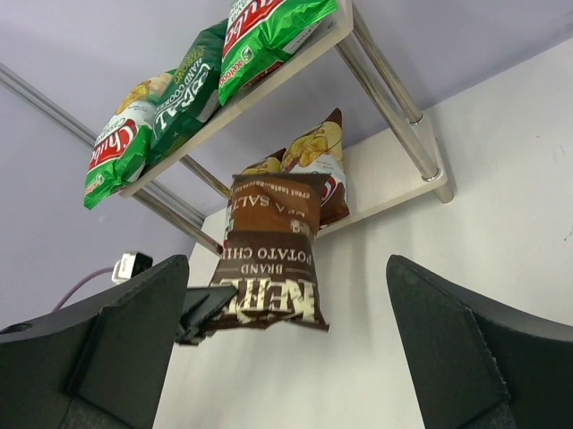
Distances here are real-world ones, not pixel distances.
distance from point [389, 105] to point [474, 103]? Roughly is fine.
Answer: ~0.33 m
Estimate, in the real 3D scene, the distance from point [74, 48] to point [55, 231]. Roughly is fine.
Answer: ~0.44 m
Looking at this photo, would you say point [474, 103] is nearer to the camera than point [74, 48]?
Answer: yes
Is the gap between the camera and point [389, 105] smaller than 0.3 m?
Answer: no
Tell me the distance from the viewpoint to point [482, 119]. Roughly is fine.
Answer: ~0.65 m
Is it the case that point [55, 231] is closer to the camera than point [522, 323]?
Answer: no
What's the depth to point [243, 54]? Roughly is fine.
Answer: ~0.42 m
